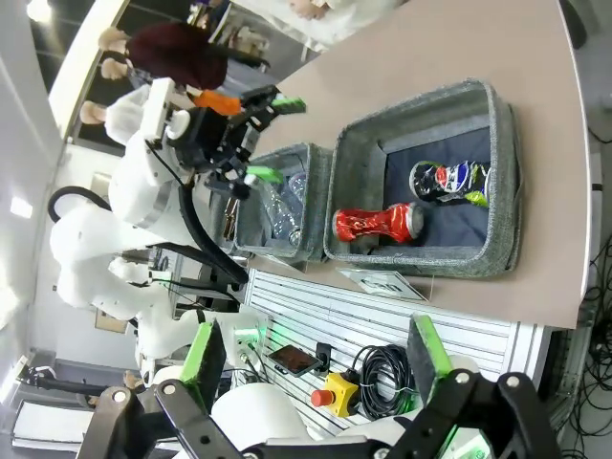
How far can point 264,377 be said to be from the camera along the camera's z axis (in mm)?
1032

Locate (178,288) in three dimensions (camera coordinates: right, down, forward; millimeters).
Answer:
(-934, 379, 2377)

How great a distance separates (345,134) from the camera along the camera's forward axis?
1.825 ft

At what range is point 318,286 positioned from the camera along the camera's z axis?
0.905 metres

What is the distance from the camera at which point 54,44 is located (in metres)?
4.230

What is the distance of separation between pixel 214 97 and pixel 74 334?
5.018m

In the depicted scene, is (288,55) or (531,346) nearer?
(531,346)

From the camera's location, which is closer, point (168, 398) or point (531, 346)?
point (168, 398)

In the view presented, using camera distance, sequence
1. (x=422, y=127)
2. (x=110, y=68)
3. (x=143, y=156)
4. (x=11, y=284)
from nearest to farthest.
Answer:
(x=143, y=156) → (x=422, y=127) → (x=110, y=68) → (x=11, y=284)

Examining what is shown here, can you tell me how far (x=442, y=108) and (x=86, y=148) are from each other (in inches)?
259.93

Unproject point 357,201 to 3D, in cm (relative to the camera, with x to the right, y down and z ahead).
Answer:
(8.7, -6.0, 59.0)

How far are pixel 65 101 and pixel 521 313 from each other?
6556mm

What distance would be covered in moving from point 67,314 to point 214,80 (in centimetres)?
514.2

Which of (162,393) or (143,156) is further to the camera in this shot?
(143,156)

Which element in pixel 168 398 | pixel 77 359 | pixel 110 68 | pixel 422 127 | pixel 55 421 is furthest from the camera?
pixel 77 359

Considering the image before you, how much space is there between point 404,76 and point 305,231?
0.344 metres

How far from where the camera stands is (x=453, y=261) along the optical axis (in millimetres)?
344

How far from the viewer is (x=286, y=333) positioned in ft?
3.319

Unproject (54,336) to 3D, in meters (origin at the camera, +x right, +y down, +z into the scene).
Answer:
(-4.428, 1.750, 4.724)

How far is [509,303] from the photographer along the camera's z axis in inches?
14.08

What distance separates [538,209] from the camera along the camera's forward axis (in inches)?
13.51

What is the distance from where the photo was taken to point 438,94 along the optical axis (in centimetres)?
39.6

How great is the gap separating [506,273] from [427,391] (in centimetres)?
32.7
